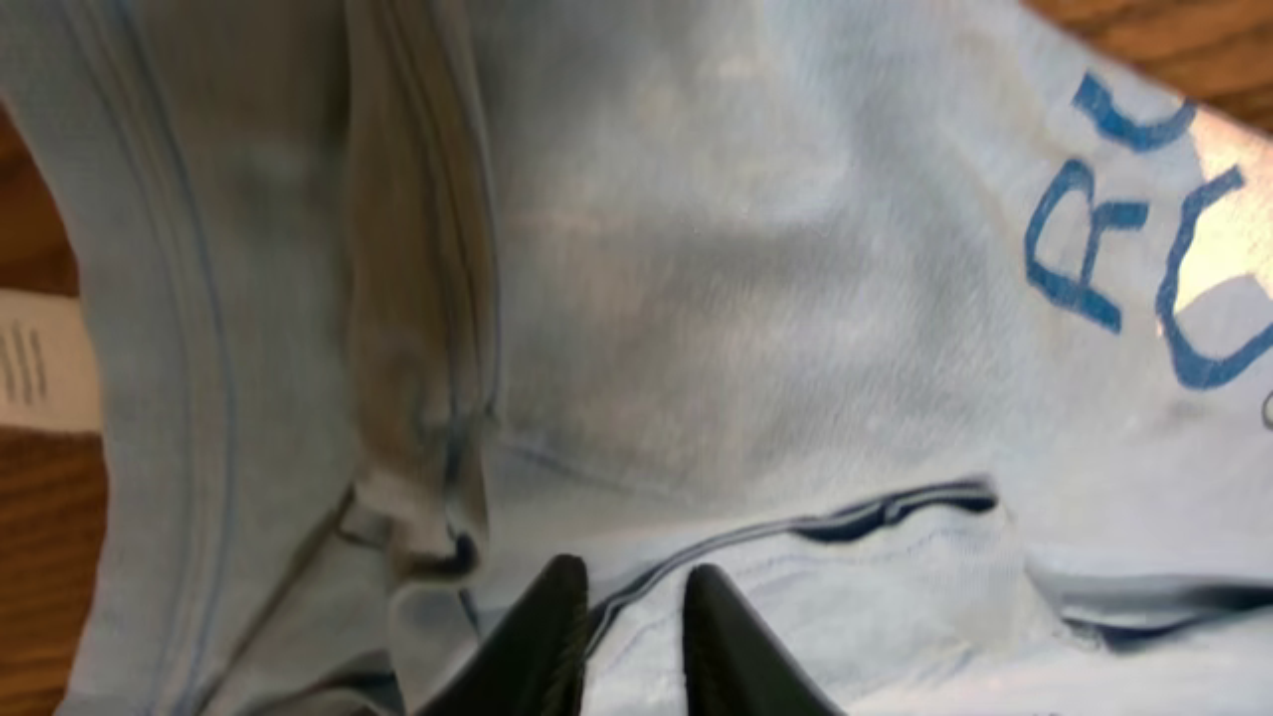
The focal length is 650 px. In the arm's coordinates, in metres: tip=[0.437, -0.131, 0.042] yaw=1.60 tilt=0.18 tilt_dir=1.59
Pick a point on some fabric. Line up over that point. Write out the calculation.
Fabric: pixel (603, 281)
Spot straight below the gripper: (598, 438)
Gap right in the picture ≈ 0.003 m
Gap up in the picture ≈ 0.032 m
Picture right, in the arm's axes = (cos(yaw), sin(yaw)) = (cos(1.60), sin(1.60)) = (-0.029, 1.000)
Picture up, in the arm's axes = (-sin(yaw), cos(yaw)) = (-1.000, -0.029)
Move = gap right × picture right + gap up × picture up = 0.003 × (-0.029, 1.000) + 0.032 × (-1.000, -0.029) = (-0.032, 0.002) m
New position = tip + move = (0.437, -0.131) + (-0.032, 0.002) = (0.405, -0.129) m
Length of the move = √((-0.032)² + 0.002²) = 0.032 m
Lined up already (within 0.02 m)? 0.032 ≥ 0.02, so no
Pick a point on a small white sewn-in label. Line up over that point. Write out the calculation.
Small white sewn-in label: pixel (50, 394)
Spot straight below the gripper: (598, 438)
Gap right in the picture ≈ -0.097 m
Gap up in the picture ≈ 0.016 m
Picture right, in the arm's axes = (cos(yaw), sin(yaw)) = (cos(1.60), sin(1.60)) = (-0.029, 1.000)
Picture up, in the arm's axes = (-sin(yaw), cos(yaw)) = (-1.000, -0.029)
Move = gap right × picture right + gap up × picture up = -0.097 × (-0.029, 1.000) + 0.016 × (-1.000, -0.029) = (-0.013, -0.097) m
New position = tip + move = (0.437, -0.131) + (-0.013, -0.097) = (0.424, -0.228) m
Length of the move = √((-0.013)² + (-0.097)²) = 0.098 m
Lined up already (within 0.02 m)? 0.098 ≥ 0.02, so no
